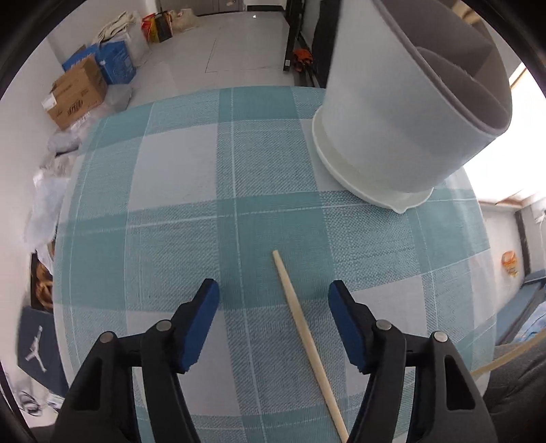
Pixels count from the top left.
1. Q: distance between the teal-and-white checked tablecloth at (x=177, y=211) and the pale wooden chopstick at (x=309, y=344)? Reply in plain English.
About 126 mm.
2. From where the camera stands, is the pale wooden chopstick at (x=309, y=344) or the point at (x=126, y=106) closer? Reply in plain English.
It's the pale wooden chopstick at (x=309, y=344).
3. Camera distance of the point at (x=234, y=385)? Reply in plain English.
Looks like 108 mm.
4. What is the true 3D distance from the point at (x=355, y=368) to the point at (x=234, y=385)? Reply in plain English.
It's about 82 mm.
5. Can you see whether the teal-and-white checked tablecloth at (x=177, y=211) or the point at (x=197, y=90) is farther from the camera? Reply in plain English.
The point at (x=197, y=90) is further away.
6. Which is farther out, the point at (x=355, y=368) or the point at (x=207, y=88)? Reply in plain English.
That would be the point at (x=207, y=88).
